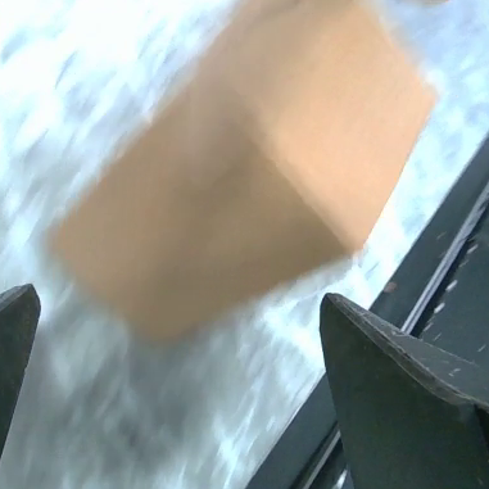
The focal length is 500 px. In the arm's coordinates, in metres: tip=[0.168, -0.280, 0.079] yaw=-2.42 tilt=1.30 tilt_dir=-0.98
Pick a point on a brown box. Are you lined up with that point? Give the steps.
Brown box: at (259, 177)
Going straight down, the gripper lands at: (110, 342)
Gap right in the image ≈ 0.006 m
Gap up in the image ≈ 0.025 m
Image right, in the arm's axes = (cos(yaw), sin(yaw)) = (cos(-2.42), sin(-2.42)) = (-0.751, -0.661)
Image up, in the arm's axes = (-sin(yaw), cos(yaw)) = (0.661, -0.751)
Move = gap right * image right + gap up * image up = 0.006 * (-0.751, -0.661) + 0.025 * (0.661, -0.751) = (0.012, -0.023) m
New position = tip + move = (0.168, -0.280) + (0.012, -0.023) = (0.180, -0.303) m
Distance to move = sqrt(0.012^2 + (-0.023)^2) = 0.026 m
Lined up (within 0.02 m)? 0.026 >= 0.02, so no
